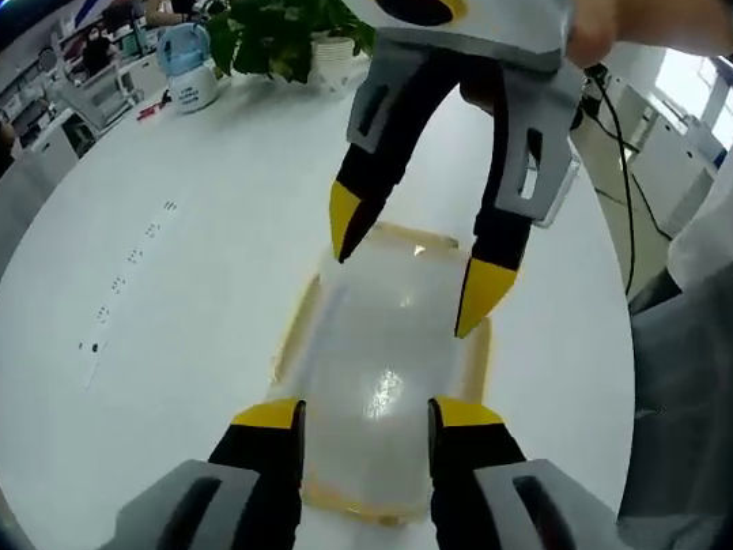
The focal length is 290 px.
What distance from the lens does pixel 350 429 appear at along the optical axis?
0.192 meters

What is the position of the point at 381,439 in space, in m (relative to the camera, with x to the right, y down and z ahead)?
(0.010, 0.121, 0.189)

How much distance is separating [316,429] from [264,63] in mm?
600

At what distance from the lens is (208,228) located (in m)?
0.293

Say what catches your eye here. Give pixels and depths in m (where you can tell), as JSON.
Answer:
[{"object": "leafy potted plant", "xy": [275, 23]}, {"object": "pale blue jug", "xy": [189, 59], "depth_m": 0.381}, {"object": "large round white table", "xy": [152, 345], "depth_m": 0.219}, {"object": "container", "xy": [381, 370], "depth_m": 0.217}, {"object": "latches", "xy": [295, 331], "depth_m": 0.232}]

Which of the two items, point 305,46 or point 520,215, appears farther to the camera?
point 305,46

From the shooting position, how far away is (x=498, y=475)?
0.052 meters

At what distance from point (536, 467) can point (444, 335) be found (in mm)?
182

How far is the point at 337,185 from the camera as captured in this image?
0.148 m

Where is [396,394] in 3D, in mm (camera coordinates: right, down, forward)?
(22, 91, 207)

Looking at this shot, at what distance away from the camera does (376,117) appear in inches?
4.86

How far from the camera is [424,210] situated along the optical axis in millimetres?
305

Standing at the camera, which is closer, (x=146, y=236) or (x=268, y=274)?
(x=268, y=274)

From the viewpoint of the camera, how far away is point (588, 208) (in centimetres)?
32.1

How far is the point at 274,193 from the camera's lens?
31.9 cm

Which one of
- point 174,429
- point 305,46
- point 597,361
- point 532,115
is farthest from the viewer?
point 305,46

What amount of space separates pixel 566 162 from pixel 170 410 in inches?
12.32

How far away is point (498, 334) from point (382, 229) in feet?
0.498
